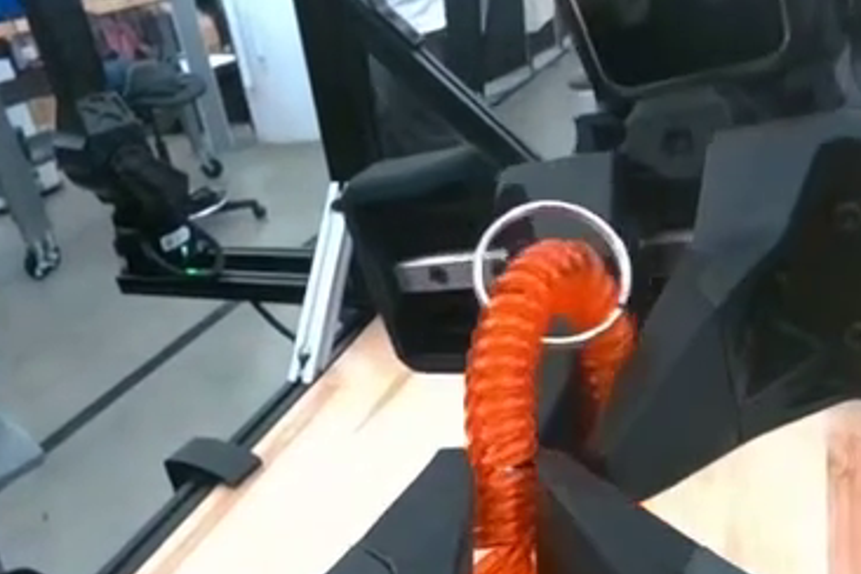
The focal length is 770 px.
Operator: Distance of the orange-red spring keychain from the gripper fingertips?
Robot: Approx. 3 centimetres.
